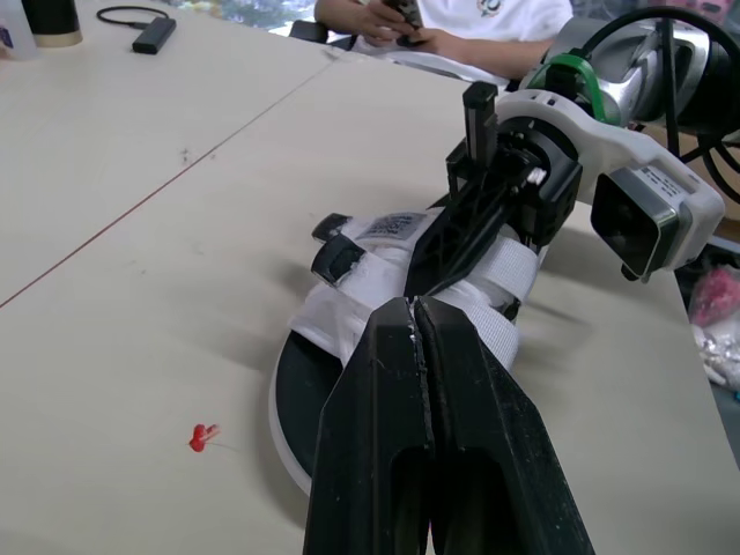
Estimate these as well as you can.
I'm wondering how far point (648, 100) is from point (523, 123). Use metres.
~0.093 metres
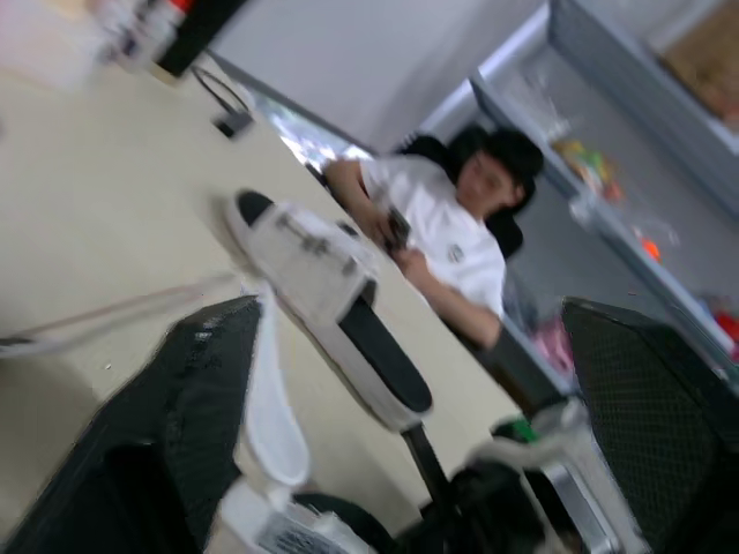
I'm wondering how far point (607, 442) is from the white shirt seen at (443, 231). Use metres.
~1.167 metres
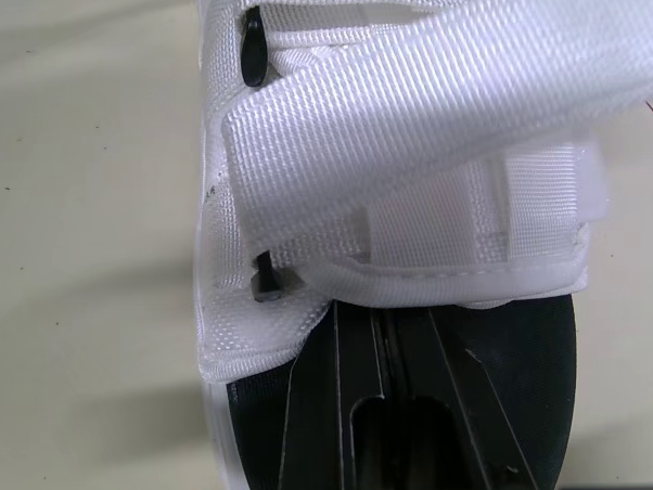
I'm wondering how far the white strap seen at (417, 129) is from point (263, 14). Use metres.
~0.043 metres
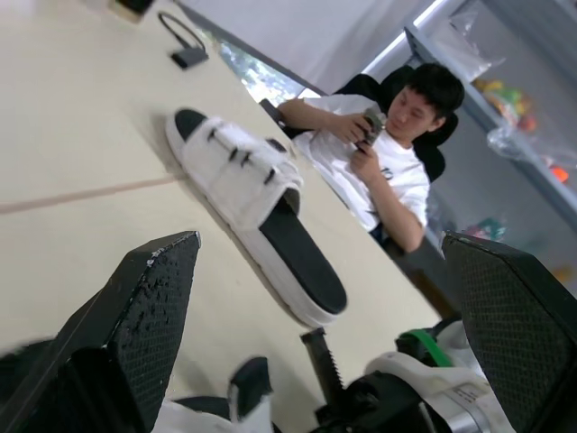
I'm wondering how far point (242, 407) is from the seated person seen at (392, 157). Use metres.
~1.097 metres
